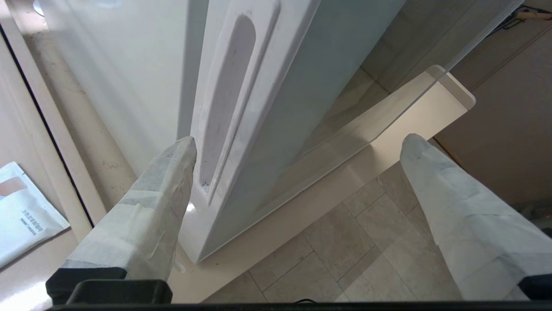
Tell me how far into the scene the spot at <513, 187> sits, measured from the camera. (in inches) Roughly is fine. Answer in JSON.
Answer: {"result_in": 74}
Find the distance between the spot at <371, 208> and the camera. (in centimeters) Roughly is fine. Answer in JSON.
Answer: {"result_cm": 164}
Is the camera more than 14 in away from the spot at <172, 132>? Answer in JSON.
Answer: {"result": false}
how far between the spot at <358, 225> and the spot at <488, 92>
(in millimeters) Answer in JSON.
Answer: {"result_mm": 1246}
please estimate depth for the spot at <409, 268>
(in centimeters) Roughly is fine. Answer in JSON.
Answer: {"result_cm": 155}
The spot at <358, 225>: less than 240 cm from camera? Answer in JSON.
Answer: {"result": true}
